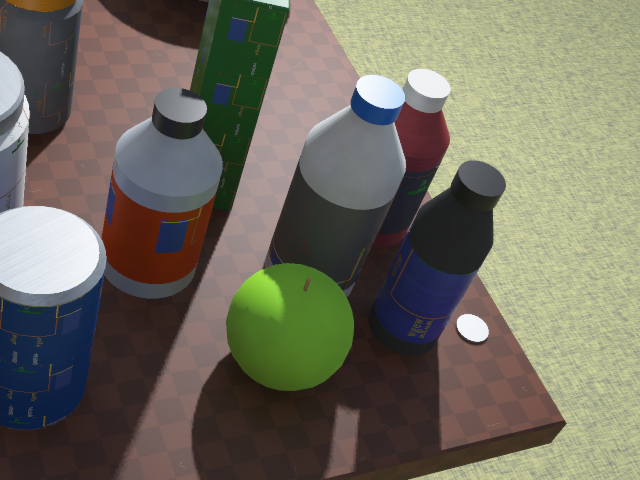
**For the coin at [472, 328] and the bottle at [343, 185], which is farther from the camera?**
coin

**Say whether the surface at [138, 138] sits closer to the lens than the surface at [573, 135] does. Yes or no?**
Yes

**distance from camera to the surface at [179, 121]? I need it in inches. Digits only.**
21.9

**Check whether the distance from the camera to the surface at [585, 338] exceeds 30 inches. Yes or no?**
Yes

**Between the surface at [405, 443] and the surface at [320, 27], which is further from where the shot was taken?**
surface at [320, 27]

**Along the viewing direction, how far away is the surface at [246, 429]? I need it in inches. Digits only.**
23.4

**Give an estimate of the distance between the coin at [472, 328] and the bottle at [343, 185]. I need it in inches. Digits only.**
6.7

